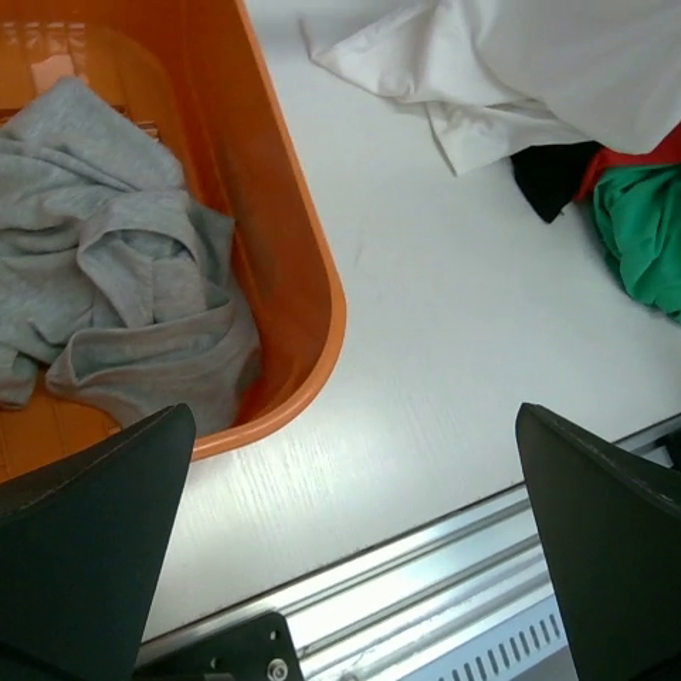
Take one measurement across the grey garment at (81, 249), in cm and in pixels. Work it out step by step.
Actual size ≈ 18.7 cm
Opposite edges: (66, 396), (98, 98)
Apparent size = √((98 − 66)² + (396 − 98)²) = 300 px
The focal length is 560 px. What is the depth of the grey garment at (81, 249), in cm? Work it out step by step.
Depth = focal length × actual size / apparent size = 560 × 18.7 / 300 = 34.9 cm
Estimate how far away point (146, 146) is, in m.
0.344
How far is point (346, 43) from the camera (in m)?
0.541
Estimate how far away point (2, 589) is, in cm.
7.1
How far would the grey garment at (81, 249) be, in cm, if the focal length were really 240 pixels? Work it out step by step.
Depth = focal length × actual size / apparent size = 240 × 18.7 / 300 = 15.0 cm
